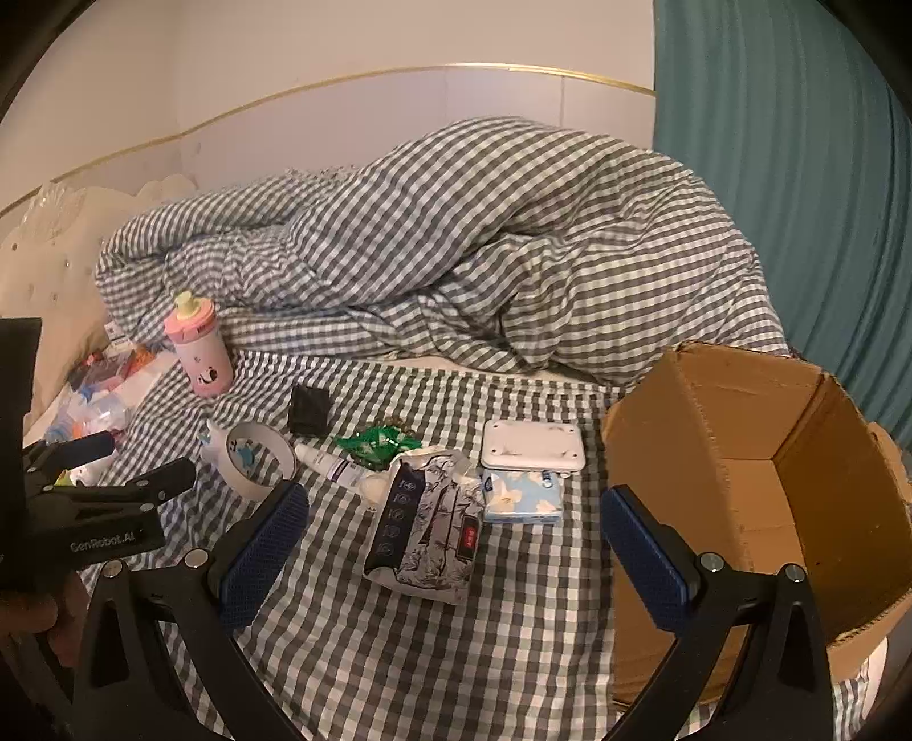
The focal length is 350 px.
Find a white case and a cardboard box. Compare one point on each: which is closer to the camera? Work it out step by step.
White case: at (511, 443), depth ~ 36.0 cm
Cardboard box: at (748, 451), depth ~ 31.3 cm
Depths: 31.3 < 36.0
Closer to the camera: cardboard box
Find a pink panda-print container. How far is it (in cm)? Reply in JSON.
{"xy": [191, 325], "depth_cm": 38.1}
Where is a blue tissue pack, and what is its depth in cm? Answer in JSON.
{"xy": [514, 495], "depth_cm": 30.8}
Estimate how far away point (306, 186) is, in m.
0.545
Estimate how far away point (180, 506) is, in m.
0.291
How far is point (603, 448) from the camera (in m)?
0.367
